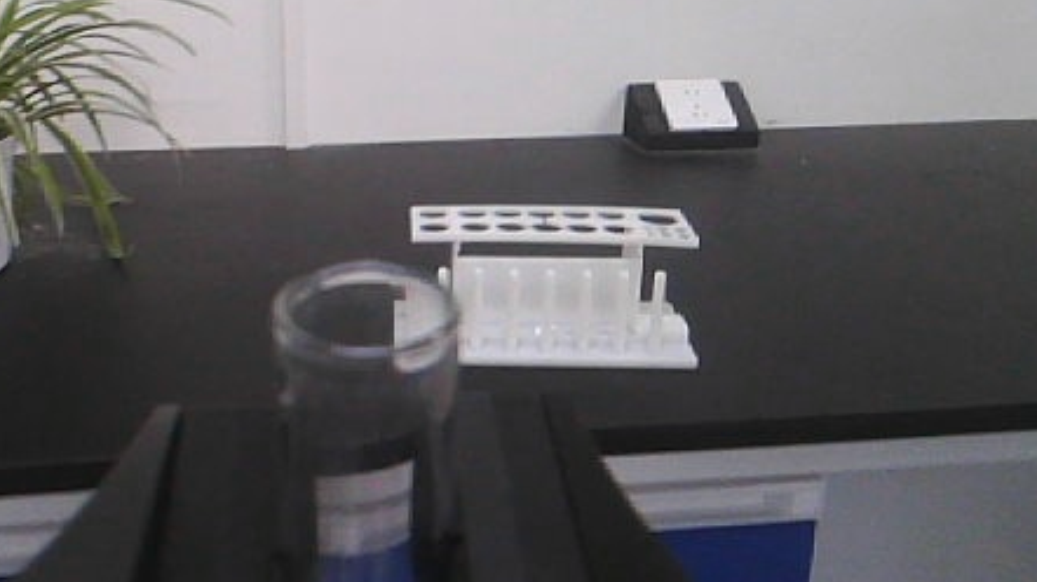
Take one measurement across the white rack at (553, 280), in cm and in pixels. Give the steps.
Actual size ≈ 12.6 cm
Edge pixels: (552, 364), (555, 207)
Size in the image = √((555 − 552)² + (364 − 207)²) = 157 px
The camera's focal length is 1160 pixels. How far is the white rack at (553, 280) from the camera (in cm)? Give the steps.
Distance from the camera = focal length × actual size / size in the image = 1160 × 12.6 / 157 = 93.1 cm
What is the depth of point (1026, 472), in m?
1.298
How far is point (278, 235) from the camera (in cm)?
115.3
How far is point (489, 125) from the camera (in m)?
1.500
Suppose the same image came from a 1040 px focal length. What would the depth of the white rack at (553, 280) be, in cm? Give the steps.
Distance from the camera = focal length × actual size / size in the image = 1040 × 12.6 / 157 = 83.5 cm
